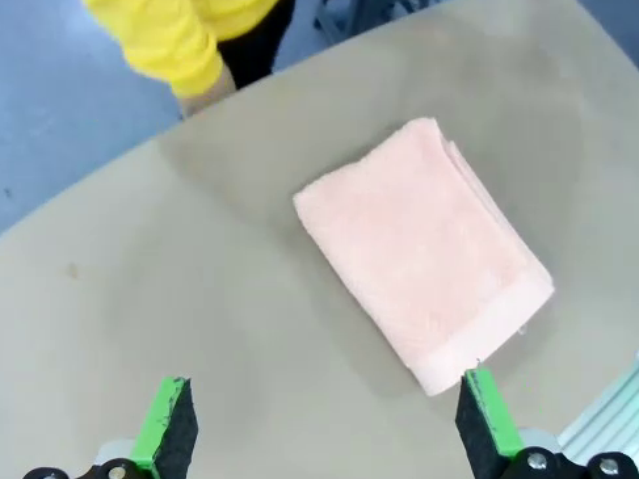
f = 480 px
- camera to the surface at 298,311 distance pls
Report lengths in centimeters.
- ~52.6 centimeters
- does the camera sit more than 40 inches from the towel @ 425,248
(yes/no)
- no
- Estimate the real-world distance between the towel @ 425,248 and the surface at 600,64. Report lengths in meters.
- ~0.519 meters
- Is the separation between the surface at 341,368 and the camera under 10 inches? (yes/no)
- no
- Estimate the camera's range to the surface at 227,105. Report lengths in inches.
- ~23.5 inches
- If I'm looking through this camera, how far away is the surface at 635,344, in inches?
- ~21.5 inches
